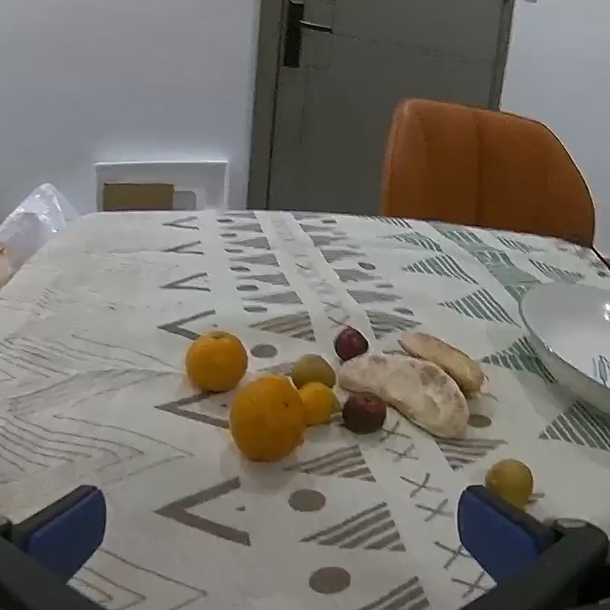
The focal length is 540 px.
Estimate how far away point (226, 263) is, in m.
0.494
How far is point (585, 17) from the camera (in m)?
1.123
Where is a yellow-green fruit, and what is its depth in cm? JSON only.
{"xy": [507, 478], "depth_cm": 25.4}
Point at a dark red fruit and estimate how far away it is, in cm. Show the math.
Position in the image: (363, 413)
Opposite edges: (342, 413), (386, 413)
Size in the image = 386 - 342 = 44 px
Physical size ≈ 2.5 cm
Distance from the camera = focal length × physical size / size in the image = 540 × 2.5 / 44 = 30.7 cm
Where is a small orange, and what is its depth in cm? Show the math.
Position in the image: (215, 358)
Opposite edges: (185, 361), (247, 361)
Size in the image = 247 - 185 = 62 px
Physical size ≈ 3.7 cm
Distance from the camera = focal length × physical size / size in the image = 540 × 3.7 / 62 = 32.2 cm
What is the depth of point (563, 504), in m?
0.261
